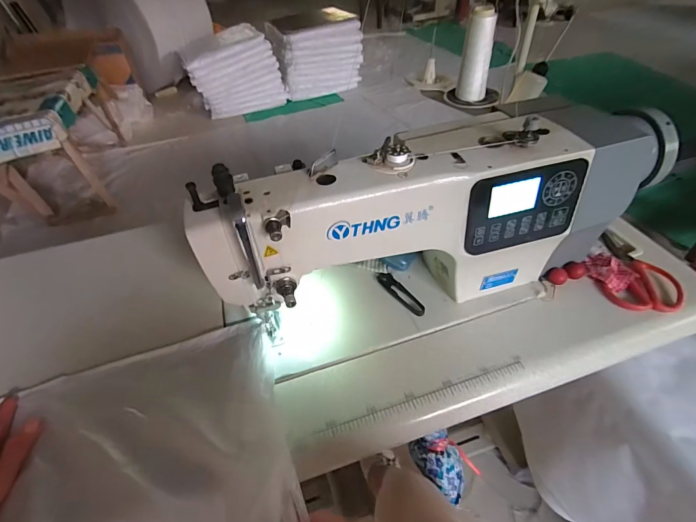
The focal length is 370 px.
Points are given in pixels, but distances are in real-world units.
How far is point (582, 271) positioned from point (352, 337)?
0.363 m

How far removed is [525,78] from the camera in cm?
70.9

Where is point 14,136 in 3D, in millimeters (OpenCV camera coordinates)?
(-1459, -543, 1629)

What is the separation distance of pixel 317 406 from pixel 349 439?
53mm

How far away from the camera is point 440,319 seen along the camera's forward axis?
0.539 meters

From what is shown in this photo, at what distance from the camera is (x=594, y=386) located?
72.3 cm

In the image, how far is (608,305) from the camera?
0.533 m

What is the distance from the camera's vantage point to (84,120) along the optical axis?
7.621 ft

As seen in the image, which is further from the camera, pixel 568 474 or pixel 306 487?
pixel 306 487

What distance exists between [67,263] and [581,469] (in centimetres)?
110.9

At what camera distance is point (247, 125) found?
8.643 ft

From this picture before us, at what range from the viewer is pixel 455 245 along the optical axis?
45.5cm

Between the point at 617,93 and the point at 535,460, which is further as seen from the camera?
the point at 617,93

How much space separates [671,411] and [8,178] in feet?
8.687

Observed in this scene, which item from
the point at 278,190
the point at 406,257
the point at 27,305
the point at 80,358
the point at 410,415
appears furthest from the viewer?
the point at 80,358

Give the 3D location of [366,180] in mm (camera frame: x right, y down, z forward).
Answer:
(20, -87, 403)

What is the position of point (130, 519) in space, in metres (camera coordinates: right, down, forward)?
(-0.221, 0.262, 0.378)

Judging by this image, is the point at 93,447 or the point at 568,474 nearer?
the point at 93,447

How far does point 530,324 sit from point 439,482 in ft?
0.983

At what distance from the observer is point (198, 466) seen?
1.318 feet

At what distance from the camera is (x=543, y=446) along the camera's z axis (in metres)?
0.863

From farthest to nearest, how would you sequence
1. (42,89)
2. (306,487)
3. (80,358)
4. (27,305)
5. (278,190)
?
(42,89) → (306,487) → (80,358) → (27,305) → (278,190)

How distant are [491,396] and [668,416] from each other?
0.420m
